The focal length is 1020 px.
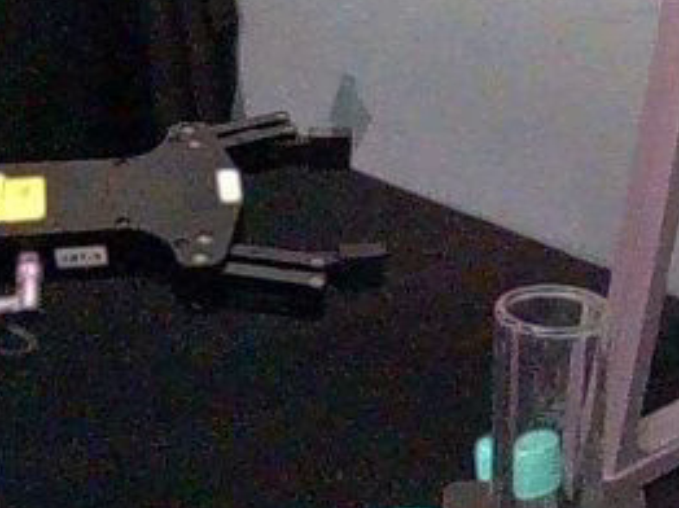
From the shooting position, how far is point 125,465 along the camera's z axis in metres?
0.467

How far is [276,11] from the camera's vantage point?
3.066ft

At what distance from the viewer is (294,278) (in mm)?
374

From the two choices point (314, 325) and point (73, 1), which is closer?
point (314, 325)

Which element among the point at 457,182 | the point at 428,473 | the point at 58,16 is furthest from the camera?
the point at 58,16

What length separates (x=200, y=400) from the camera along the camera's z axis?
51.6 cm

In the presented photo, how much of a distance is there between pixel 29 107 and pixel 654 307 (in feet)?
2.346

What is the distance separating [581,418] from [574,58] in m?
0.518

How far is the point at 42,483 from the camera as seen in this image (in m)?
0.461

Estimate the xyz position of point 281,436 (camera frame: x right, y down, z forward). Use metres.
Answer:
(-0.025, 0.082, 0.477)

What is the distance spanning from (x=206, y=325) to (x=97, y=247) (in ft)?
0.698

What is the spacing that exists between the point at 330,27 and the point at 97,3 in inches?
9.63

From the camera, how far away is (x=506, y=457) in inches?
5.49

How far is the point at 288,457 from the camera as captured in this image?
1.510 ft

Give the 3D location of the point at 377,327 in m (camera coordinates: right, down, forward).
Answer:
(0.022, 0.041, 0.579)

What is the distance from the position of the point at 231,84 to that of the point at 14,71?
0.652 ft

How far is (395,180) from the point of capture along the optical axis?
835 millimetres

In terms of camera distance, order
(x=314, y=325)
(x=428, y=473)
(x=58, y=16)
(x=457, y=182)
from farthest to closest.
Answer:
(x=58, y=16) > (x=457, y=182) > (x=314, y=325) > (x=428, y=473)

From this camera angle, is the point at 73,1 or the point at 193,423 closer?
the point at 193,423

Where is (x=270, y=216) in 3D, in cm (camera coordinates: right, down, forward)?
(-4.9, -2.9, 78.6)

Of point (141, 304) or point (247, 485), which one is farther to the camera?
point (141, 304)

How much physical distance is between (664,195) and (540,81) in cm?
29.0

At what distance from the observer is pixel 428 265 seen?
65.7cm
